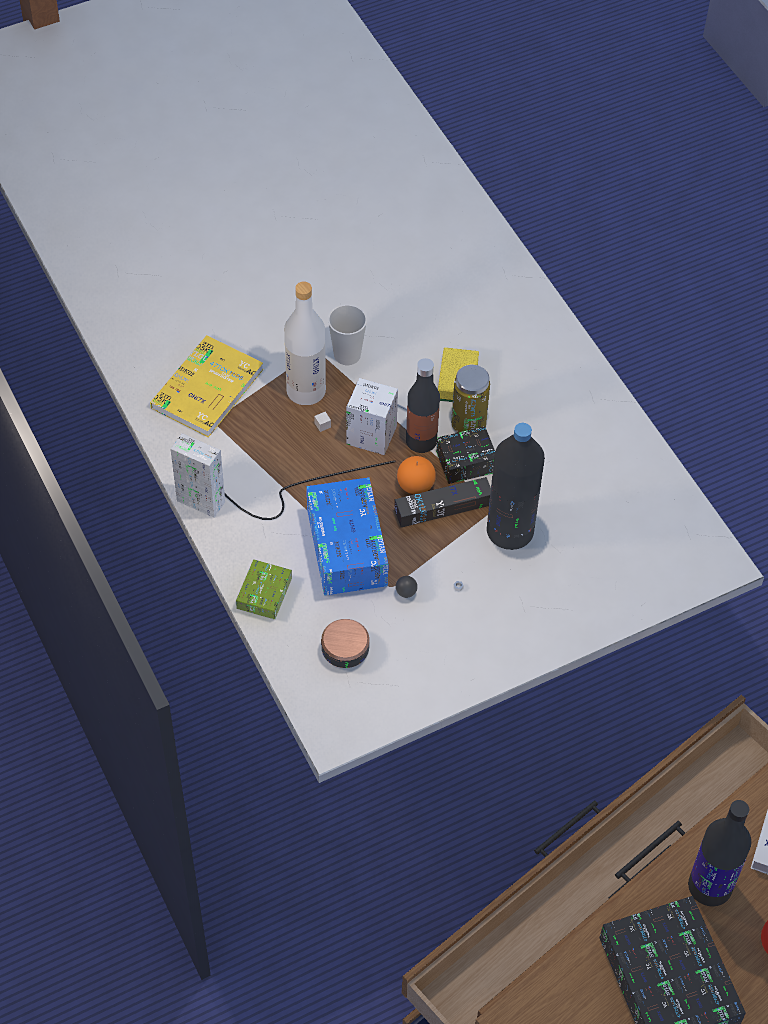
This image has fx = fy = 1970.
Depth reading at the cup at 347,333? [meters]
Answer:
around 3.75 metres
Estimate the true distance between the box at 371,416 and the cup at 347,333. [meters]
Answer:
around 0.20 metres
Find out if the ball at 406,586 is farther than 2 metres from the camera
Write 1 for yes and 0 for no.
Answer:
1
Of the two, the point at 110,562 and the jar at 470,398, which one is farther back?
Answer:
the point at 110,562
Please report the distance between the lens and the point at 316,518. [meters]
Answer:
around 3.55 metres
need distance the jar at 470,398 to the ball at 406,586
[meters]
Answer:
around 0.39 metres
